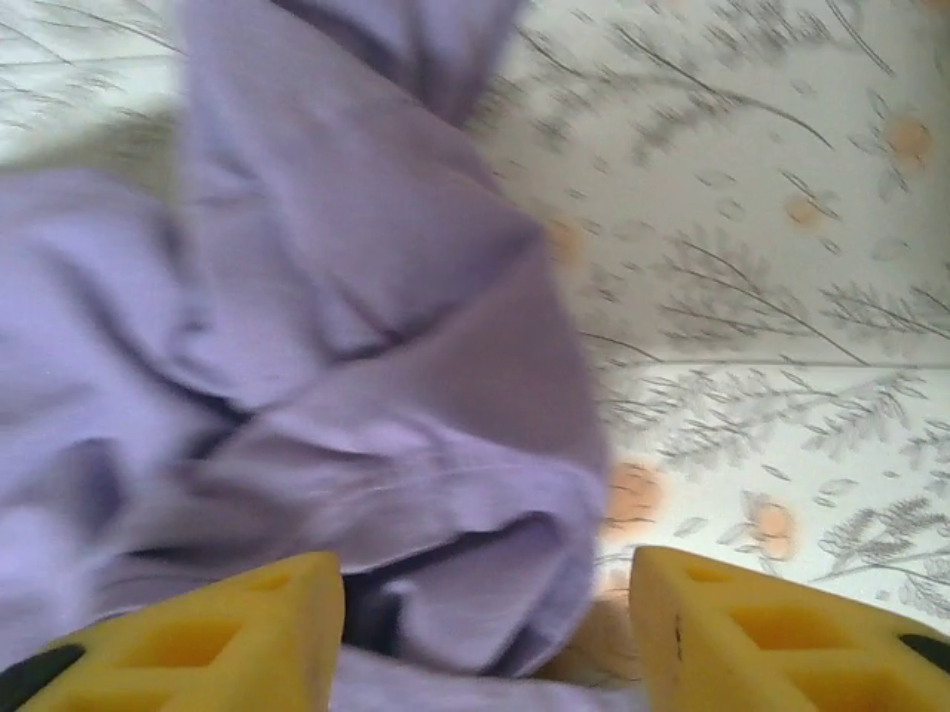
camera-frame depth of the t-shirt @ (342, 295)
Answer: 14.3 centimeters
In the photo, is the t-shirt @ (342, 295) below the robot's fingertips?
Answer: no
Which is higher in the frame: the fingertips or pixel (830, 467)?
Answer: pixel (830, 467)
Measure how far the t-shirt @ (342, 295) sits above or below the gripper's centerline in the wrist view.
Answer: 2.4 centimeters up
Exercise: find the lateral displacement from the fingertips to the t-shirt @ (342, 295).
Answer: 3.5 centimeters left
